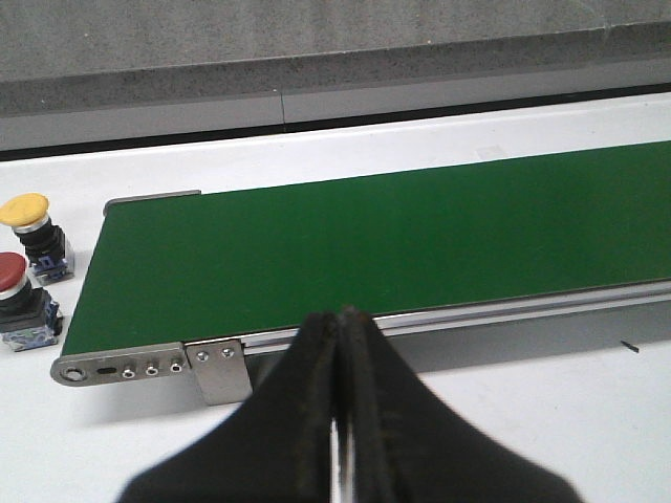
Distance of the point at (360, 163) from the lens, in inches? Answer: 22.5 in.
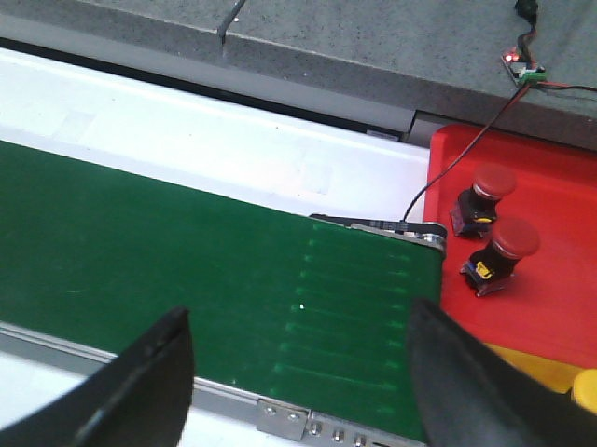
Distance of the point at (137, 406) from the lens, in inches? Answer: 3.0 in.
